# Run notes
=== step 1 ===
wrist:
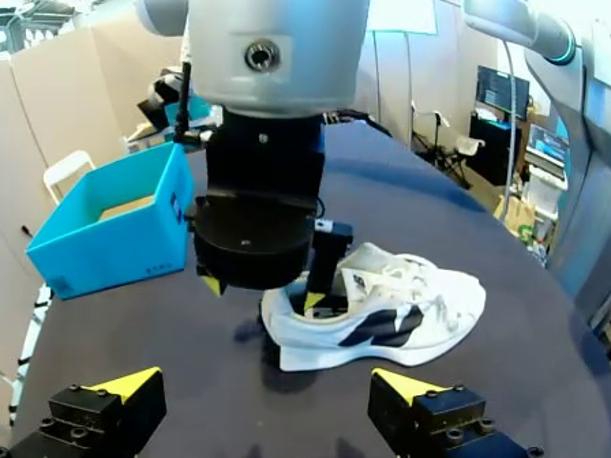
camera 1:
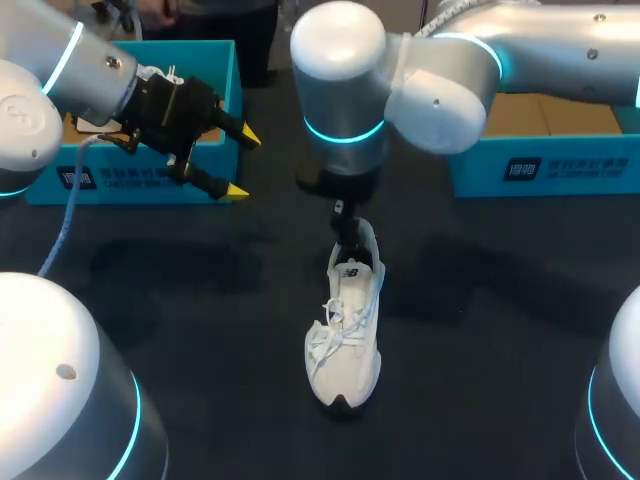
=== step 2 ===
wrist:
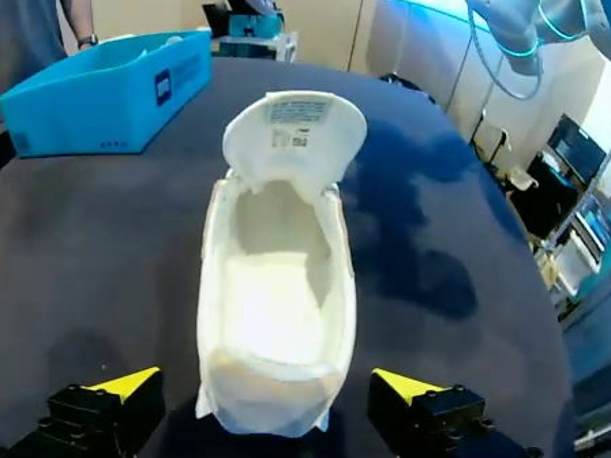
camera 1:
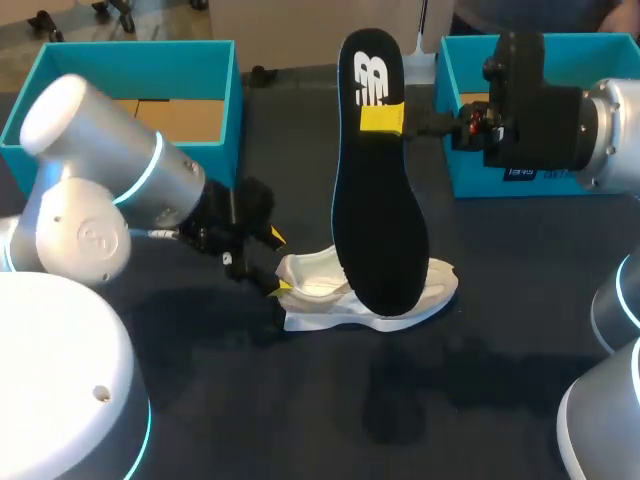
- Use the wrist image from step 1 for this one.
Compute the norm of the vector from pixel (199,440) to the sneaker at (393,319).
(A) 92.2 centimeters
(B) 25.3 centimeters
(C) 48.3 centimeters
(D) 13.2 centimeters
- (B)
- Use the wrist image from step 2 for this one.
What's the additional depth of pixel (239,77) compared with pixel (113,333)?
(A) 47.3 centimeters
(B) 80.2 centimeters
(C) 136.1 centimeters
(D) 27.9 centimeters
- (A)
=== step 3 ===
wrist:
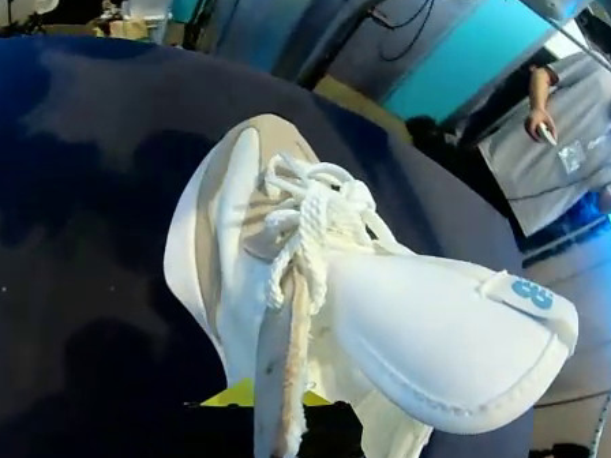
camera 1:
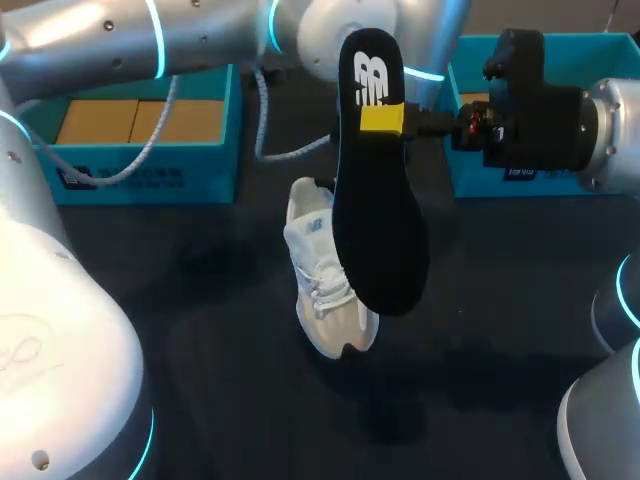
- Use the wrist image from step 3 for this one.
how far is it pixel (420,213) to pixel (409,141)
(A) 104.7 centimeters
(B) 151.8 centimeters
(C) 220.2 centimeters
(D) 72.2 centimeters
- (C)
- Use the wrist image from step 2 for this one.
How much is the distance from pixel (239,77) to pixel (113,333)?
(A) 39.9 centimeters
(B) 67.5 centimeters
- (B)
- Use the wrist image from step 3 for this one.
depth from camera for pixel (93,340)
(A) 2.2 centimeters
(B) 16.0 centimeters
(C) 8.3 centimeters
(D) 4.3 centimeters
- (B)
